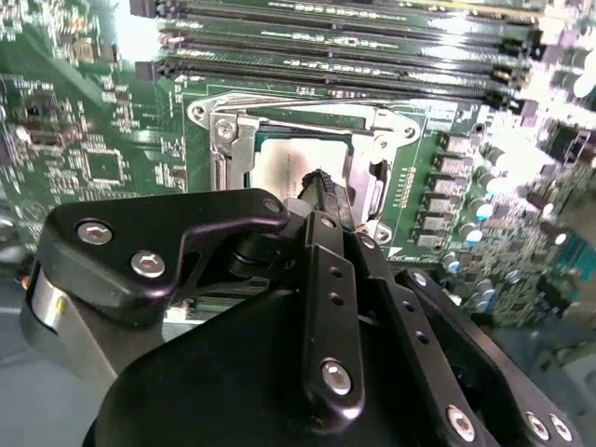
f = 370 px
[request] Of the point at (x=282, y=352) and the point at (x=362, y=61), which is a longer way from the camera? Reply in plain English.
[reply] Looking at the point at (x=282, y=352) and the point at (x=362, y=61), the one further back is the point at (x=362, y=61).
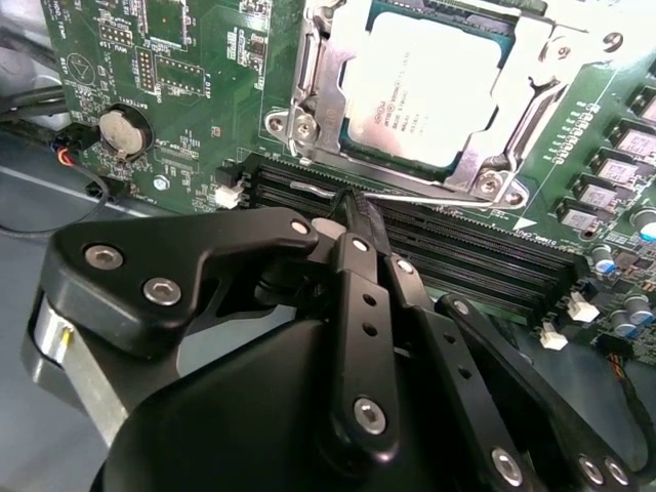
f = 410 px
[request] Of the point at (x=436, y=189) and the point at (x=335, y=475), which is a longer way from the camera? Reply in plain English.
[reply] Looking at the point at (x=436, y=189) and the point at (x=335, y=475), the one further back is the point at (x=436, y=189).
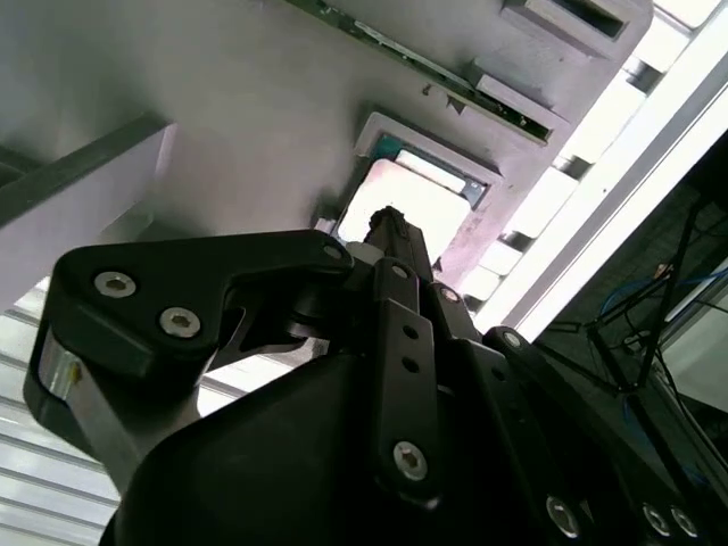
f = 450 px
[request] Of the point at (x=693, y=377) and the point at (x=150, y=290), which is a longer way from the camera? Reply in plain English.
[reply] Looking at the point at (x=693, y=377) and the point at (x=150, y=290), the one further back is the point at (x=693, y=377).
